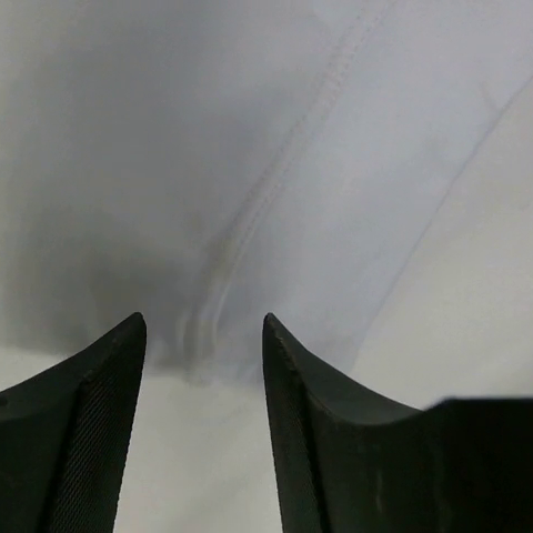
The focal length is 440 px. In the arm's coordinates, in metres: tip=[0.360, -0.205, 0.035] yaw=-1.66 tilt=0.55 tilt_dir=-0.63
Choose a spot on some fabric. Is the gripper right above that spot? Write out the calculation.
Fabric: at (208, 166)
Spot straight below the gripper: (184, 287)
Offset right in the image ≈ 0.010 m
Offset up in the image ≈ 0.047 m
Image right, in the arm's axes = (cos(yaw), sin(yaw)) = (cos(-1.66), sin(-1.66)) = (-0.089, -0.996)
Image up, in the arm's axes = (-sin(yaw), cos(yaw)) = (0.996, -0.089)
Move = offset right * image right + offset up * image up = 0.010 * (-0.089, -0.996) + 0.047 * (0.996, -0.089) = (0.046, -0.014) m
Goal = tip + move = (0.360, -0.205) + (0.046, -0.014) = (0.406, -0.219) m
Length of the move = sqrt(0.046^2 + (-0.014)^2) = 0.048 m
Lined up (within 0.02 m)? 0.048 >= 0.02, so no
